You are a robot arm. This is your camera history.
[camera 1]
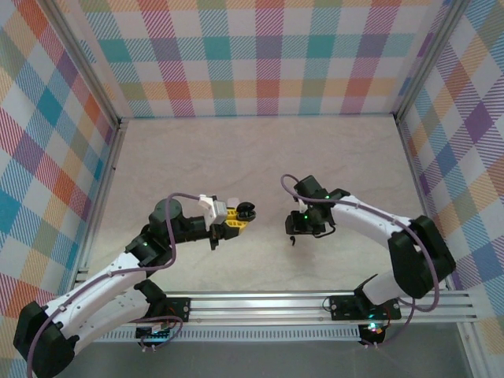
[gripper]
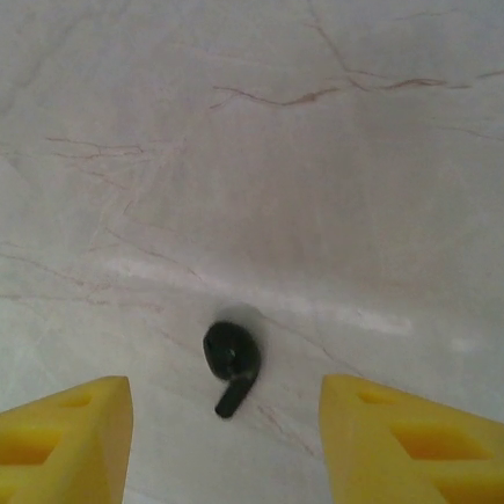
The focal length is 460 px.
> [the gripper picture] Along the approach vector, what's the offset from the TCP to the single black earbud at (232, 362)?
1.1 inches
